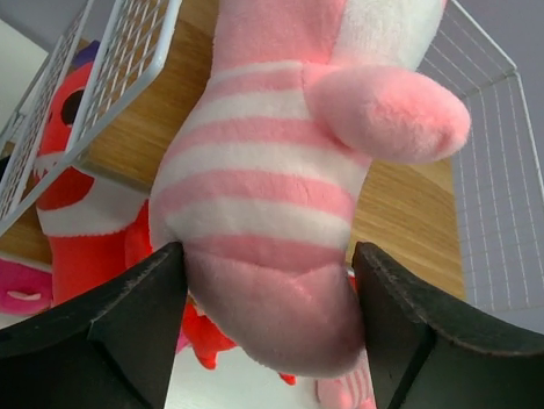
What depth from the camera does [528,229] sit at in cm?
32.1

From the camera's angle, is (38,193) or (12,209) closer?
(38,193)

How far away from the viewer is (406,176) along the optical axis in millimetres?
335

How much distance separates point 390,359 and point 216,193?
0.060 metres

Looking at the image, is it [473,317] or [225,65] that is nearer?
[473,317]

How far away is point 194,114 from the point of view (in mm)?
140

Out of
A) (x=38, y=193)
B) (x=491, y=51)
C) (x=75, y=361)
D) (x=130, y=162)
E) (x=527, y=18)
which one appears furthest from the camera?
(x=527, y=18)

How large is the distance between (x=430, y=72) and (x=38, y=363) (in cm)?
38.5

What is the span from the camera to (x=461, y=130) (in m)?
0.111

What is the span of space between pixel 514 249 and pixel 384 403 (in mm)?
270

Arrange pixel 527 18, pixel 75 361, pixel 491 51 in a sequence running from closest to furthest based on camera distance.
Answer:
pixel 75 361, pixel 491 51, pixel 527 18

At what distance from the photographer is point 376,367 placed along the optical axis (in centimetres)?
11.0

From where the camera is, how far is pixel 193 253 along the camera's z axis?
131mm

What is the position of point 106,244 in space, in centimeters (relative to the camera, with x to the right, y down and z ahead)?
(-9.4, 2.3, 26.1)

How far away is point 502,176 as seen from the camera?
352 mm

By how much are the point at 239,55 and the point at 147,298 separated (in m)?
0.075

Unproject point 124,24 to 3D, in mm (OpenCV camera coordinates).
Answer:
(-62, -75, 191)

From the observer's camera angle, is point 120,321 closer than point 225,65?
Yes

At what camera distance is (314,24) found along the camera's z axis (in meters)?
0.130

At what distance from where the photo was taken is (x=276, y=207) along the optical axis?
0.119 meters

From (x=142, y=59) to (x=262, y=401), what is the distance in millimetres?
645

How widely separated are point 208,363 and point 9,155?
0.313 m

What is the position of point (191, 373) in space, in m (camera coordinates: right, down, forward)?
(-0.110, 0.232, 0.629)
